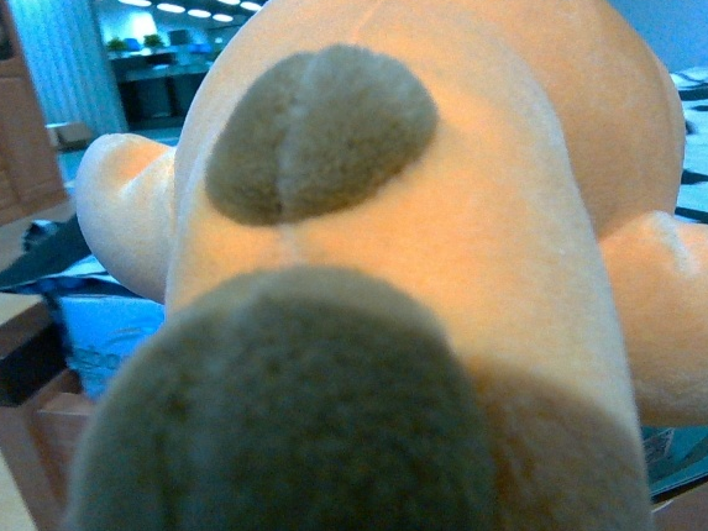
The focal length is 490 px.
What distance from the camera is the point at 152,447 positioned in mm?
74

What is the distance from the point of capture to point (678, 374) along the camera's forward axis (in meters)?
0.096

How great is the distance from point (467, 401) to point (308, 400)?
24mm

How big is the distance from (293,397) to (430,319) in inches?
0.94

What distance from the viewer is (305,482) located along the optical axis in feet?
0.219

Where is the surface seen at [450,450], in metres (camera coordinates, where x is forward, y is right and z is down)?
(0.070, 0.014, 0.027)

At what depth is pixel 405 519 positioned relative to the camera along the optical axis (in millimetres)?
66

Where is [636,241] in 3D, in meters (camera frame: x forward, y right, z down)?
(0.103, 0.058, -0.005)

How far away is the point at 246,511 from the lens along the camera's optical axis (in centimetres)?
6.6

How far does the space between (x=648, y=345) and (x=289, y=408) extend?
72 millimetres

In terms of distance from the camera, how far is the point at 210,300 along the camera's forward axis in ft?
0.269

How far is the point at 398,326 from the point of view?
0.244 feet

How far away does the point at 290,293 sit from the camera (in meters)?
0.077

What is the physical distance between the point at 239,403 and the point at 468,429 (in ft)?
0.112

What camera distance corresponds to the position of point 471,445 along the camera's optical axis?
7.2 centimetres

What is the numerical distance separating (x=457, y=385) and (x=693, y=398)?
57 mm

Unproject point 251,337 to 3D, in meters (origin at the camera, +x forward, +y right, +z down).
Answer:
(0.075, -0.016, 0.011)

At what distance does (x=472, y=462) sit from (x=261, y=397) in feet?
0.106
